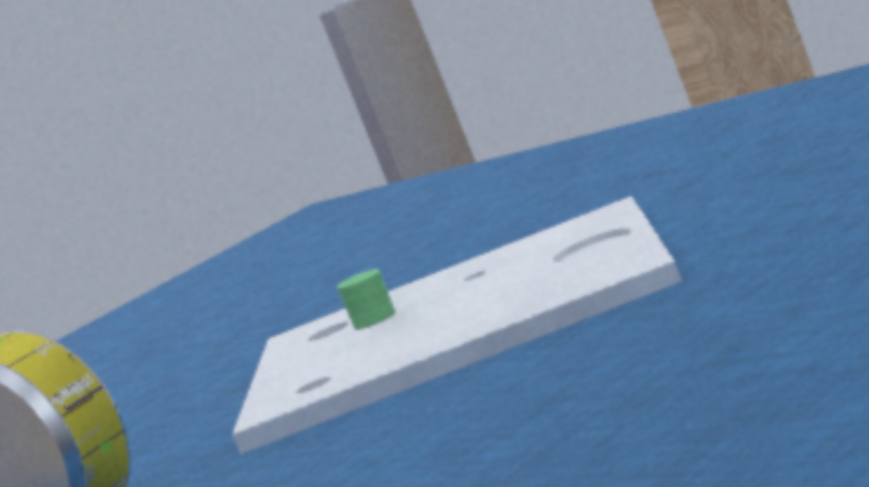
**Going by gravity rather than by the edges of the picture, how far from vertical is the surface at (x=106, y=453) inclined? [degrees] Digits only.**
15

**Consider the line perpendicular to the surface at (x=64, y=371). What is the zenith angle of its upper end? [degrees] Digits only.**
56

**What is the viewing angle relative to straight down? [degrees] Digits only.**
80

